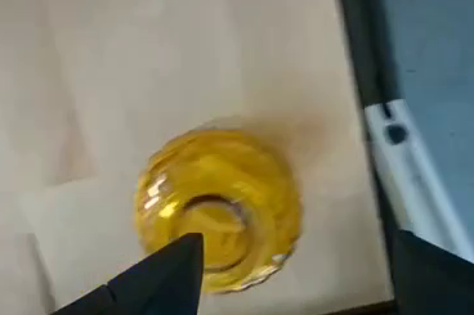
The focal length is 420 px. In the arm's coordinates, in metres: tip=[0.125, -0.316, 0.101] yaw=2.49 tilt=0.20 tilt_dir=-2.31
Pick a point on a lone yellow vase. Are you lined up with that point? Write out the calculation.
Lone yellow vase: pixel (219, 207)
Spot straight below the gripper: (293, 222)
Gap right in the image ≈ -0.024 m
Gap up in the image ≈ 0.007 m
Image right, in the arm's axes = (cos(yaw), sin(yaw)) = (cos(2.49), sin(2.49)) = (-0.795, 0.606)
Image up, in the arm's axes = (-sin(yaw), cos(yaw)) = (-0.606, -0.795)
Move = gap right · image right + gap up · image up = -0.024 · (-0.795, 0.606) + 0.007 · (-0.606, -0.795) = (0.015, -0.020) m
Target = tip + move = (0.125, -0.316) + (0.015, -0.020) = (0.140, -0.336) m
Distance to move = √(0.015² + (-0.020)²) = 0.025 m
Lined up (within 0.02 m)? 0.025 ≥ 0.02, so no
